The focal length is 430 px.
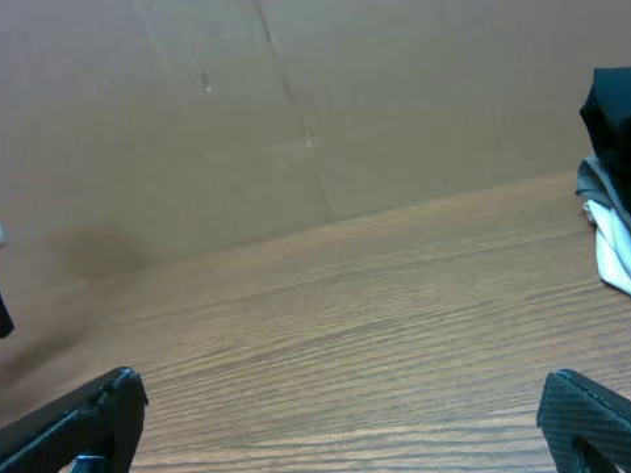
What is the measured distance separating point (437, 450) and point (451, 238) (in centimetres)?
27.6

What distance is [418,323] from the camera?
0.384 meters

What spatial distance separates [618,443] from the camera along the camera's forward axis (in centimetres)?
6.7

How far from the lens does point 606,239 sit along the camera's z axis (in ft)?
1.217

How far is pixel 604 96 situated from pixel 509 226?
0.700 feet

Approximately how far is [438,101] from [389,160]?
0.101 metres

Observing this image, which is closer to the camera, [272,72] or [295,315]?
[295,315]

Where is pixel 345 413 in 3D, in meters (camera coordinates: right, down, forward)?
(0.023, 0.134, 0.322)

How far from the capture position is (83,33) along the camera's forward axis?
54.7cm

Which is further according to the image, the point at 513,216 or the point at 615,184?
the point at 513,216

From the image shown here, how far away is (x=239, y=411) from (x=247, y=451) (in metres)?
0.043

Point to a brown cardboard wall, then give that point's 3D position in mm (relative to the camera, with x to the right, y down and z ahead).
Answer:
[254,107], at (-80, -173, 574)

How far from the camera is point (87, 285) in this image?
733mm

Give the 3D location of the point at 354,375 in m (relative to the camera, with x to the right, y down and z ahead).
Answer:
(0.033, 0.116, 0.355)

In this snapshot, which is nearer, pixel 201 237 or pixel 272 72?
pixel 272 72

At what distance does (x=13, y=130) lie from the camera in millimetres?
624

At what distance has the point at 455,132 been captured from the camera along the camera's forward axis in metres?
0.560

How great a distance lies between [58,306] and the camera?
2.268 feet
